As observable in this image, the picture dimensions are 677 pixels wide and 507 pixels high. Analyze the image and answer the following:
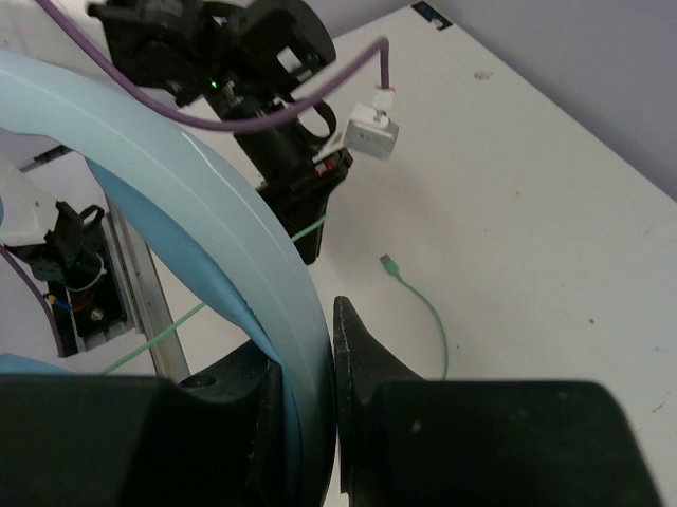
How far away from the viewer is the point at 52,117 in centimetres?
7.5

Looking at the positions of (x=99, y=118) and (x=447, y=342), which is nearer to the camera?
(x=99, y=118)

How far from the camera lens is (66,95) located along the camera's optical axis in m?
0.08

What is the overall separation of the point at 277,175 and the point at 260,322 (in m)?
0.31

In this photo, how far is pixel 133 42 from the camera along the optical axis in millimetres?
296

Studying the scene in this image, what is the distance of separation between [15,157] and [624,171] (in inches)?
40.91

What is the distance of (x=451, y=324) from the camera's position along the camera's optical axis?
1.756ft

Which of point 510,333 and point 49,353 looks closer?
point 510,333

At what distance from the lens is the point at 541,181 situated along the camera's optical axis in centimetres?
62.1

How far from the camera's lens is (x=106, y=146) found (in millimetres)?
77

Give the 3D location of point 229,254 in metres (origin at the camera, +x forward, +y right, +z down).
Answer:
(0.085, -0.022, -0.001)

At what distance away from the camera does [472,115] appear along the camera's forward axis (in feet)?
2.30

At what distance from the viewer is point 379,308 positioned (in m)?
0.56

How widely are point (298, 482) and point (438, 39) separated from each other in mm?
882

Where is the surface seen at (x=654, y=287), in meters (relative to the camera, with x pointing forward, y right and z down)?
(0.522, 0.402, 0.036)

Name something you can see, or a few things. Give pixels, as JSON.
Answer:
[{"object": "band", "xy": [201, 201]}]

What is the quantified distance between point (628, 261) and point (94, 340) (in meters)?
0.75

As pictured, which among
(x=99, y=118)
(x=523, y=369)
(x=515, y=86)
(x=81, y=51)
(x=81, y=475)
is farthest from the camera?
(x=515, y=86)
